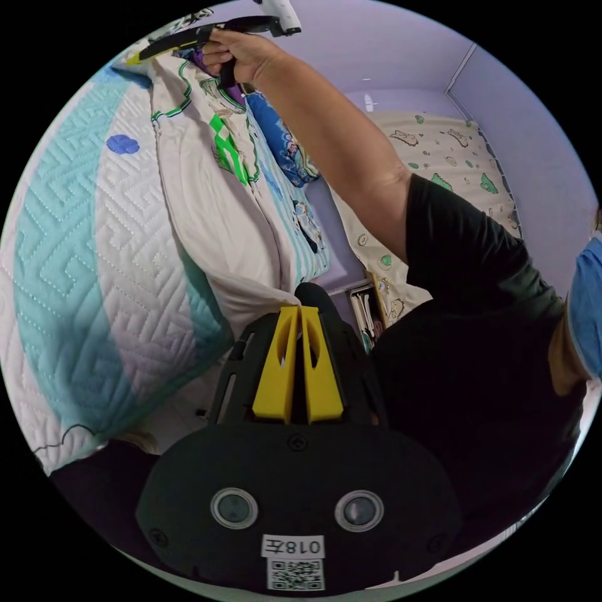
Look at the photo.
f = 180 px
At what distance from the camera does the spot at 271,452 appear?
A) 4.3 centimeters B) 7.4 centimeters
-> A) 4.3 centimeters
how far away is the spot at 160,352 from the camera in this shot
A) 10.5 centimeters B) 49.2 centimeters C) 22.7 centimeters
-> A) 10.5 centimeters
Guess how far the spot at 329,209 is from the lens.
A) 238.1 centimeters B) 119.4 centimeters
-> B) 119.4 centimeters
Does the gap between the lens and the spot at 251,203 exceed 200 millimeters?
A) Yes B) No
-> A) Yes
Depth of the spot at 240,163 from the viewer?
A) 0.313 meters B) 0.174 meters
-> A) 0.313 meters
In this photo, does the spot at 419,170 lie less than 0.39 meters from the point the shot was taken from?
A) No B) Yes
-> A) No
